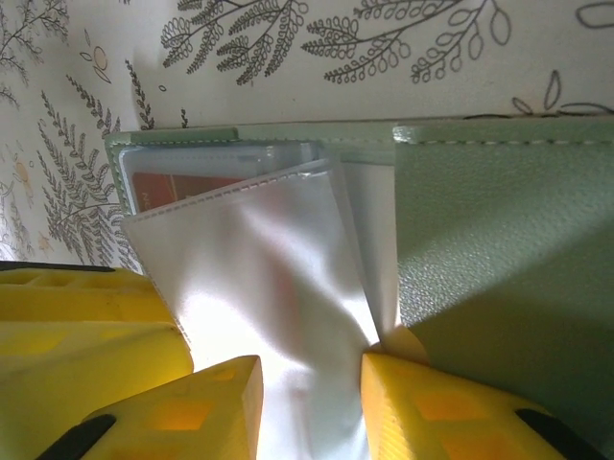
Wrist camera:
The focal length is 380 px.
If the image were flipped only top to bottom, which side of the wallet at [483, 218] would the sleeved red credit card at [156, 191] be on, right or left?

Left.

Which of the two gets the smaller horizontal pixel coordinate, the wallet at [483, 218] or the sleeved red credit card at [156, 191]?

The sleeved red credit card.

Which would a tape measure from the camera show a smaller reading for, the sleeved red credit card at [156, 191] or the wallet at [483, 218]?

The wallet.

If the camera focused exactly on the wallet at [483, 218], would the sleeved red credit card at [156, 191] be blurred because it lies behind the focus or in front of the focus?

Behind the focus.

